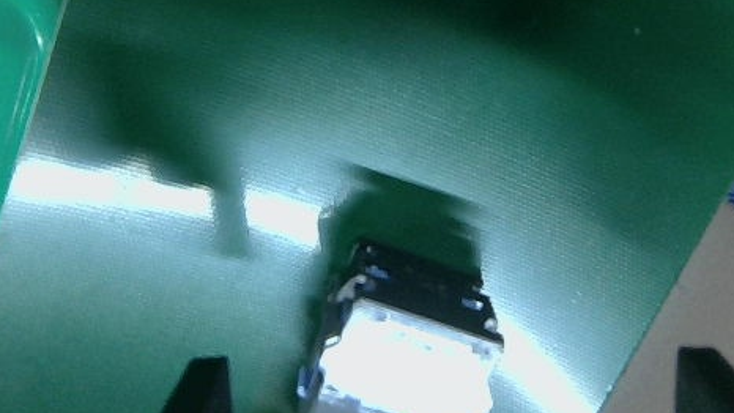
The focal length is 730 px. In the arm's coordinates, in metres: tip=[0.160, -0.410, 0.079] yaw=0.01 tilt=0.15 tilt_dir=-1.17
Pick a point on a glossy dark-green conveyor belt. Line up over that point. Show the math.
Glossy dark-green conveyor belt: pixel (312, 52)
Where the gripper would land: (447, 368)
Error right in the image: about -0.026 m
Error up in the image: about 0.069 m
Image right, in the arm's axes = (cos(yaw), sin(yaw)) = (cos(0.01), sin(0.01)) = (1.000, 0.010)
Image up, in the arm's axes = (-sin(yaw), cos(yaw)) = (-0.010, 1.000)
Move = error right * image right + error up * image up = -0.026 * (1.000, 0.010) + 0.069 * (-0.010, 1.000) = (-0.027, 0.069) m
Goal = tip + move = (0.160, -0.410) + (-0.027, 0.069) = (0.133, -0.341) m
Distance to move = sqrt((-0.027)^2 + 0.069^2) = 0.074 m
Lined up before the move (within 0.02 m)? 0.074 >= 0.02, so no
